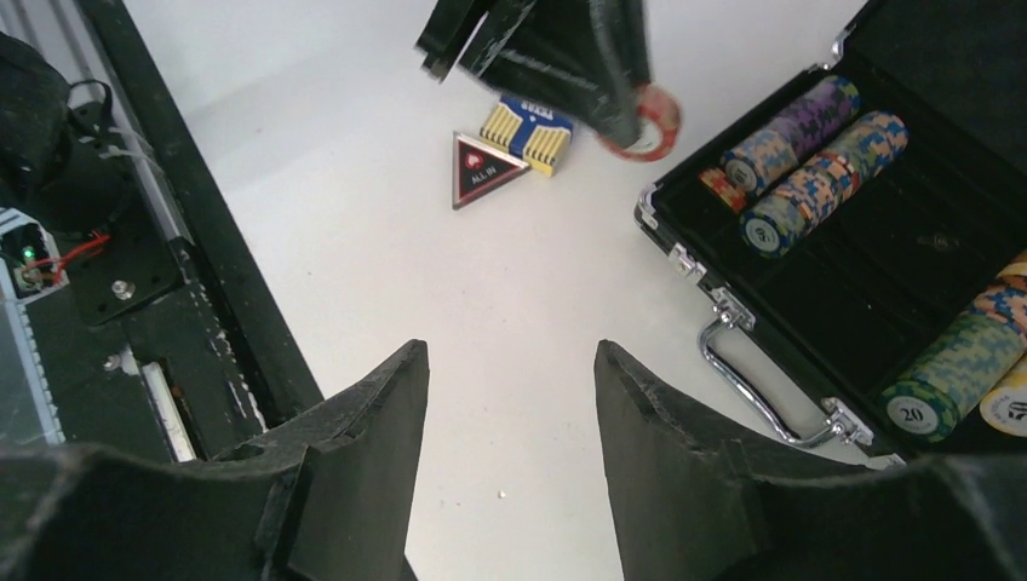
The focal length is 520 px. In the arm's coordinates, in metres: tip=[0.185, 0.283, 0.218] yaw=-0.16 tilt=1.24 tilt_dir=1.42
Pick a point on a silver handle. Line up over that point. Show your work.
Silver handle: pixel (843, 426)
Spot straight below the gripper: (522, 423)
Gap right in the image ≈ 0.197 m
Gap up in the image ≈ -0.006 m
Image right, in the arm's axes = (cos(yaw), sin(yaw)) = (cos(-0.16), sin(-0.16)) = (0.987, -0.159)
Image up, in the arm's axes = (-sin(yaw), cos(yaw)) = (0.159, 0.987)
Move = gap right · image right + gap up · image up = 0.197 · (0.987, -0.159) + (-0.006) · (0.159, 0.987) = (0.193, -0.037) m
Target = tip + move = (0.185, 0.283) + (0.193, -0.037) = (0.378, 0.246) m
Distance to move = √(0.193² + (-0.037)²) = 0.197 m
Already lined up (within 0.02 m)? 0.197 ≥ 0.02, so no
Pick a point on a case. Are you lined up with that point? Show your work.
Case: pixel (843, 308)
Spot straight below the gripper: (522, 423)
Gap right in the image ≈ 0.229 m
Gap up in the image ≈ 0.079 m
Image right, in the arm's axes = (cos(yaw), sin(yaw)) = (cos(-0.16), sin(-0.16)) = (0.987, -0.159)
Image up, in the arm's axes = (-sin(yaw), cos(yaw)) = (0.159, 0.987)
Move = gap right · image right + gap up · image up = 0.229 · (0.987, -0.159) + 0.079 · (0.159, 0.987) = (0.239, 0.042) m
Target = tip + move = (0.185, 0.283) + (0.239, 0.042) = (0.424, 0.325) m
Distance to move = √(0.239² + 0.042²) = 0.243 m
Lined up (within 0.02 m)? 0.243 ≥ 0.02, so no
